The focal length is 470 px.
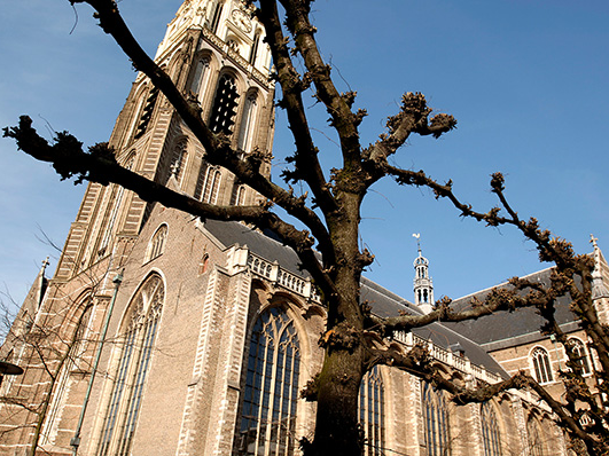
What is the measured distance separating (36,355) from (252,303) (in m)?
13.0

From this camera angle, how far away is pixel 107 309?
18846 millimetres

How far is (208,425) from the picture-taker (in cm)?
1194

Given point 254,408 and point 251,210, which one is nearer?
point 251,210

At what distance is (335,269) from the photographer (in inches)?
151

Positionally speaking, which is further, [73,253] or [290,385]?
[73,253]

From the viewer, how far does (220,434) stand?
11430 millimetres

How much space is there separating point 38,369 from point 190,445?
44.7 ft

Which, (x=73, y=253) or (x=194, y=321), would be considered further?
(x=73, y=253)

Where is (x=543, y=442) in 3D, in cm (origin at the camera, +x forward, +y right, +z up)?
(2393, 1202, -1084)

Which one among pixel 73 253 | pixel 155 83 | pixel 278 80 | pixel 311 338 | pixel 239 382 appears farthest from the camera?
pixel 73 253

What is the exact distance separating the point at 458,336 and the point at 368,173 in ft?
87.4

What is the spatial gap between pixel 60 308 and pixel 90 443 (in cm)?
1058

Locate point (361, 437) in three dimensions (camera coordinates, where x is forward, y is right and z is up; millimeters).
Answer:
(3402, 411, -1501)

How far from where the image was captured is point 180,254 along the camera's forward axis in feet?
54.3

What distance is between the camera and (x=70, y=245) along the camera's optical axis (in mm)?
28121

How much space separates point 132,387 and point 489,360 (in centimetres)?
2093

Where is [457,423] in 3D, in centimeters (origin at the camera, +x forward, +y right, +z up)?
(2009, 645, -828)

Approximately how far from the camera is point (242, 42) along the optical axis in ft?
126

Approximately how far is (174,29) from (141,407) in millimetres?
34694

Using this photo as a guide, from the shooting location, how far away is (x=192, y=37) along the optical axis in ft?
107

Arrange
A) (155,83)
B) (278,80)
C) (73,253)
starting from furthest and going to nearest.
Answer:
(73,253) → (278,80) → (155,83)

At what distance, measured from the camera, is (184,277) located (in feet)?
51.5
